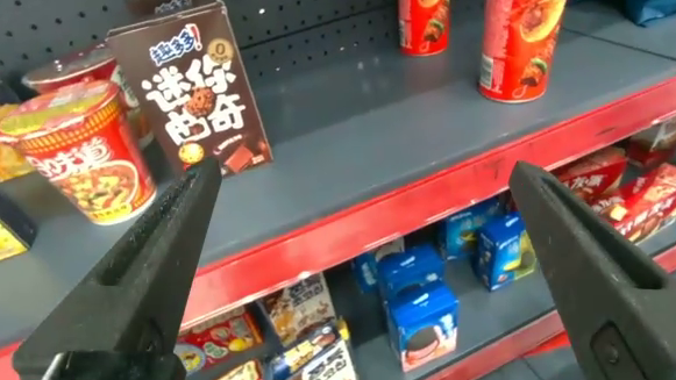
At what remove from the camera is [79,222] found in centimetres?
34.0

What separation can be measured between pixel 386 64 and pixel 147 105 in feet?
1.052

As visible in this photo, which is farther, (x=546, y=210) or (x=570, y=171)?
(x=570, y=171)

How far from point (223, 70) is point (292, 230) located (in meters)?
0.139

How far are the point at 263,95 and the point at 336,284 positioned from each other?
381 mm

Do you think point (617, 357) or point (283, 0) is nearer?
point (617, 357)

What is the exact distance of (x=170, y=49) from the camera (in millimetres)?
282

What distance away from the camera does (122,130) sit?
0.304 meters

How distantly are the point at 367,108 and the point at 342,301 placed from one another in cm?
38.7

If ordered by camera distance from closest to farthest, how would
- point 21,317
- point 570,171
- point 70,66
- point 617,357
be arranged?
1. point 617,357
2. point 21,317
3. point 70,66
4. point 570,171

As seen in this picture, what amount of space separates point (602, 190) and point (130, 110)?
2.711 feet

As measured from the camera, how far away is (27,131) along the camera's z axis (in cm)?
26.2

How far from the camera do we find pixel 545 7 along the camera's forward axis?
13.15 inches

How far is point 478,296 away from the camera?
0.664 m

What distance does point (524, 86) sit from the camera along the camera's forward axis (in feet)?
1.243

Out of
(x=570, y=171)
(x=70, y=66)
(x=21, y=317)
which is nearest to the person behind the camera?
(x=21, y=317)

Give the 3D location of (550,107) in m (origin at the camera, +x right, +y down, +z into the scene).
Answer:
(0.209, -0.081, 0.374)

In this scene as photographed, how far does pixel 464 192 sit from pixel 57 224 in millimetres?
367

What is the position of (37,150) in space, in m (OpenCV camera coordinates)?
(-0.212, -0.028, 0.267)

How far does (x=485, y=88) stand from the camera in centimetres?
40.2

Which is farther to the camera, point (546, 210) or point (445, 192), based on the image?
point (445, 192)

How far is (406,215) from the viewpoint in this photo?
12.89 inches

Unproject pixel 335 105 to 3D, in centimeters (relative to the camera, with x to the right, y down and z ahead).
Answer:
(-0.2, -9.9, 44.6)
